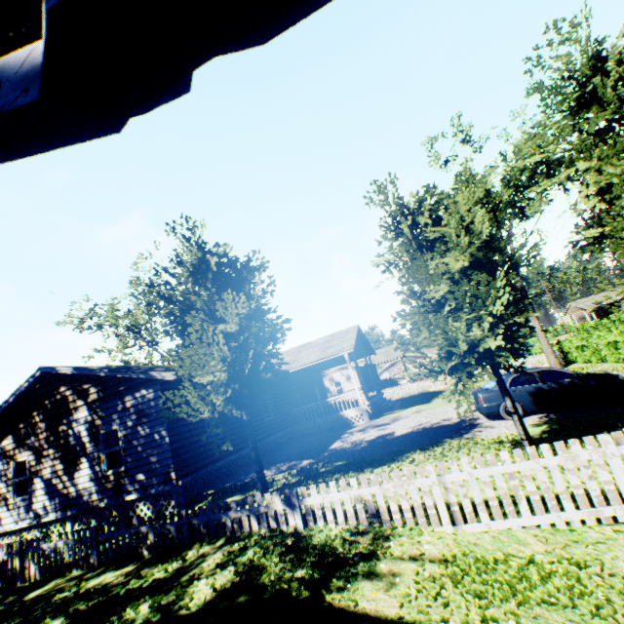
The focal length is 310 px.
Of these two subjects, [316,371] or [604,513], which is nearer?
[604,513]

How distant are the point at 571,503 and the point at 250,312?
773 centimetres

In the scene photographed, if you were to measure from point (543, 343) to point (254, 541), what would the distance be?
29358mm

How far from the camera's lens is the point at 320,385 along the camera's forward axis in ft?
94.1

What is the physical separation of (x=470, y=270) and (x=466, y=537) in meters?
4.98

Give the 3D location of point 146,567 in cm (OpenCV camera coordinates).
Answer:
(-342, 529, 645)

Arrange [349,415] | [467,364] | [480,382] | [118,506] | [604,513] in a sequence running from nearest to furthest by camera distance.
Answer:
[604,513] → [467,364] → [118,506] → [349,415] → [480,382]

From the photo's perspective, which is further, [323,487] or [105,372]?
[105,372]

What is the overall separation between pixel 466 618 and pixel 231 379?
628 cm

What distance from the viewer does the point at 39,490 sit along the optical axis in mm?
12398

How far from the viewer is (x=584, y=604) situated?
3.58 m

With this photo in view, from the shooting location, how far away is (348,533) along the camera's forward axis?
5.72 m

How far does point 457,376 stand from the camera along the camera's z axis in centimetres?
699

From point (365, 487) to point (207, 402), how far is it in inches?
175

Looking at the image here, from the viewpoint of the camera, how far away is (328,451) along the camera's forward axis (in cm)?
1255

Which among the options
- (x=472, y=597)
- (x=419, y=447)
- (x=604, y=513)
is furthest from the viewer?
(x=419, y=447)

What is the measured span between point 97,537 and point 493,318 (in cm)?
1047

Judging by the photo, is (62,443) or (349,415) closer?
(62,443)

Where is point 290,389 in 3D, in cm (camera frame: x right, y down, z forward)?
(-155, 547, 2203)

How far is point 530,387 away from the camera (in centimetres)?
1124

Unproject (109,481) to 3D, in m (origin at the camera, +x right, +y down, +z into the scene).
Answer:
(-7.39, 6.18, 11.40)

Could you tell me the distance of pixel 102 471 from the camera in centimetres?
1156

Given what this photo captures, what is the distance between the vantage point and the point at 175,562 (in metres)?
6.23
